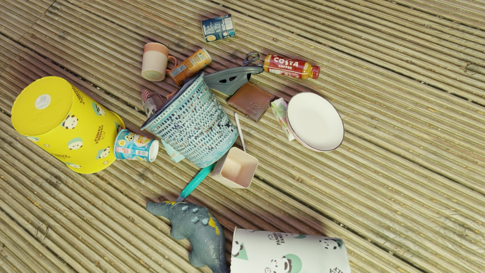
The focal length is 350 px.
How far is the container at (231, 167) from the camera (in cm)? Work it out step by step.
Opposite edges: (216, 161), (252, 179)
Actual span ≈ 11.0 cm
Span in the image = √((252 − 216)² + (179 − 161)²) = 40 px
Distance from the camera = focal length × actual span ÷ span in the image = 350 × 11.0 ÷ 40 = 96.2 cm
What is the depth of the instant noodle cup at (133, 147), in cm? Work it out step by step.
Opposite edges: (113, 145), (158, 145)
Actual span ≈ 13.8 cm
Span in the image = 158 − 113 = 45 px
Distance from the camera = focal length × actual span ÷ span in the image = 350 × 13.8 ÷ 45 = 107.3 cm
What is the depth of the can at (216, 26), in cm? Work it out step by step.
Opposite edges: (202, 31), (233, 24)
Actual span ≈ 11.1 cm
Span in the image = √((233 − 202)² + (31 − 24)²) = 32 px
Distance from the camera = focal length × actual span ÷ span in the image = 350 × 11.1 ÷ 32 = 121.4 cm
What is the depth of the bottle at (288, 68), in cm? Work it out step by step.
Opposite edges: (263, 62), (319, 73)
Actual span ≈ 17.9 cm
Span in the image = √((319 − 263)² + (73 − 62)²) = 57 px
Distance from the camera = focal length × actual span ÷ span in the image = 350 × 17.9 ÷ 57 = 109.9 cm
